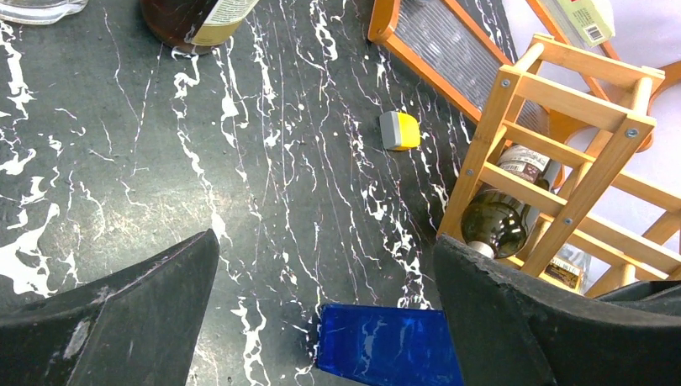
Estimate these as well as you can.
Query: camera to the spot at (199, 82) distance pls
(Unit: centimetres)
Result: 30.7 centimetres from the camera.
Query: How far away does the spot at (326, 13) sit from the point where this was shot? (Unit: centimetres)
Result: Roughly 42.4 centimetres.
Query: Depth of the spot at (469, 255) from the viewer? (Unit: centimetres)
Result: That's 11.5 centimetres.
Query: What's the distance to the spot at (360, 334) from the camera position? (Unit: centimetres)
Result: I'd estimate 29.8 centimetres.
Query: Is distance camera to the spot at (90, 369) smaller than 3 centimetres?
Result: no
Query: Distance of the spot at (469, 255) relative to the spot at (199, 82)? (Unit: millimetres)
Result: Around 276 millimetres.
